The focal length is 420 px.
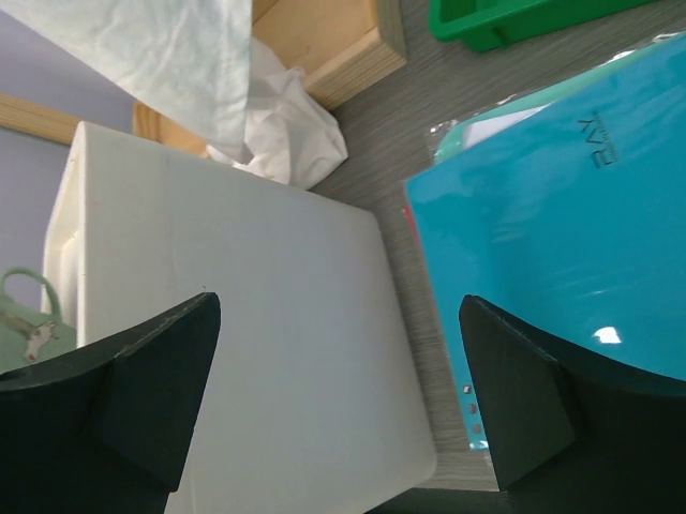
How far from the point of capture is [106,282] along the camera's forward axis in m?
0.215

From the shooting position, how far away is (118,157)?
247mm

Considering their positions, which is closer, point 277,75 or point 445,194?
point 445,194

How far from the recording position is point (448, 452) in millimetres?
357

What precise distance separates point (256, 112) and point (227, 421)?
383 millimetres

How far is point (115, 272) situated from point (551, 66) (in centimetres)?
35.3

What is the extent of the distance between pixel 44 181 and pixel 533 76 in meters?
0.912

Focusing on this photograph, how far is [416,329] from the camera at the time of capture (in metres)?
0.394

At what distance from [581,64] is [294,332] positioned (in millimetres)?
301

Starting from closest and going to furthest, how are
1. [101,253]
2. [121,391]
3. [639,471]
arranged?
[639,471] < [121,391] < [101,253]

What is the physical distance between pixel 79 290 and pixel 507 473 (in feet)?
0.668

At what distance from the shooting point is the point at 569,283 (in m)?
0.290

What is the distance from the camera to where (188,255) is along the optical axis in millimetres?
256

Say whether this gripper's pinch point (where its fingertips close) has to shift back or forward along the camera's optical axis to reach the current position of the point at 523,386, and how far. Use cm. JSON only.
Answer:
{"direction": "back", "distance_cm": 5.2}

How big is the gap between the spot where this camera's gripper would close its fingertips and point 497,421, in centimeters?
6.3

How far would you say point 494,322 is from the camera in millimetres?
118

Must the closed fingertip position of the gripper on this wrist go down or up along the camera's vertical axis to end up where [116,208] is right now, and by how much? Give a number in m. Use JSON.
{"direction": "up", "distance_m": 0.045}

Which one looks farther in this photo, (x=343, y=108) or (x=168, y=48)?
(x=343, y=108)

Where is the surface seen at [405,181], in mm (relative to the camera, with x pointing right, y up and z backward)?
(56, 68, -383)

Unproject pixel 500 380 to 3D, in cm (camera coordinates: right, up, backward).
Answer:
(4.2, -3.4, -11.3)

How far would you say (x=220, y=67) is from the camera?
0.308 metres

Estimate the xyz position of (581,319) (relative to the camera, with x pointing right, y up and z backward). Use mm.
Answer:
(161, -43, -282)

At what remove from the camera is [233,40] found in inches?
11.89

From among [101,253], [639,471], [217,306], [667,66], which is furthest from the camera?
[667,66]

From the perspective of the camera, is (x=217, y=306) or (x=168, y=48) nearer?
(x=217, y=306)

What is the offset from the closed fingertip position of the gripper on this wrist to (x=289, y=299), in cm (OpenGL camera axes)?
(-3.7, -1.3, -15.7)

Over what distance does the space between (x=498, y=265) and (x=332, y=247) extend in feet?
0.451
